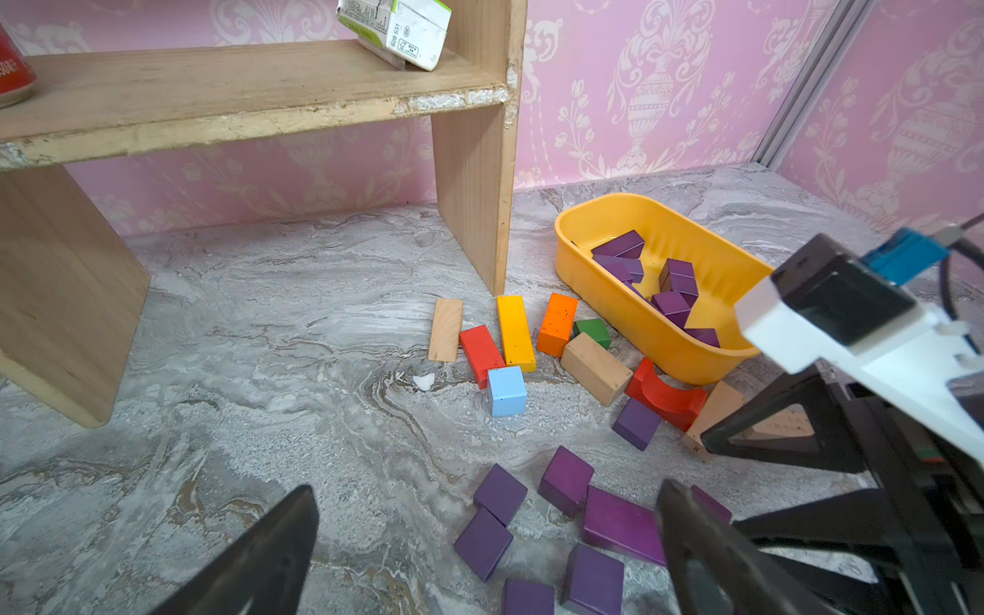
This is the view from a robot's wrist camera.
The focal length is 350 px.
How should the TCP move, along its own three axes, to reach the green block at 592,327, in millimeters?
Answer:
Right by 112 millimeters; down by 103 millimeters; forward by 257 millimeters
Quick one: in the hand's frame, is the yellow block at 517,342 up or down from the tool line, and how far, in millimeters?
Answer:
Down by 106 millimeters
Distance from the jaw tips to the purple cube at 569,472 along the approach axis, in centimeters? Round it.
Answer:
11 centimeters
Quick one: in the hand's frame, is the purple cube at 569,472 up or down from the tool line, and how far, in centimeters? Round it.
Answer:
Down by 13 centimeters
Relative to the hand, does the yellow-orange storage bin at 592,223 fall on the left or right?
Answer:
Right
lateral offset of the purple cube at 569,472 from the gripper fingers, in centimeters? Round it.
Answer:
Right by 6 centimeters
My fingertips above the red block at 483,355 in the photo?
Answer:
No
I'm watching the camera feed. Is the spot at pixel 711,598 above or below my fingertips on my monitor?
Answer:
Below
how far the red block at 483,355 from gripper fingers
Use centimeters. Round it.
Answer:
25 centimeters
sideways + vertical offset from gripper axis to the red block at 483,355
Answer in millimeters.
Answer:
Left by 5 millimeters; down by 110 millimeters
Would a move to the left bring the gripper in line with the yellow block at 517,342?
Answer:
No
